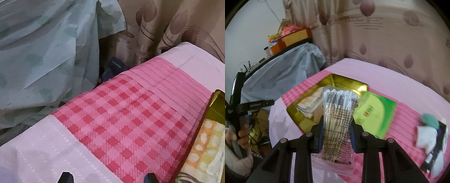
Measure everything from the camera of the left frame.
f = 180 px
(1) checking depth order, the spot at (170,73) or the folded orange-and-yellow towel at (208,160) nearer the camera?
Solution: The folded orange-and-yellow towel at (208,160)
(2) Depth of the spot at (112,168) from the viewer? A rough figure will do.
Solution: 8 in
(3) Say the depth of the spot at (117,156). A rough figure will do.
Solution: 8 in
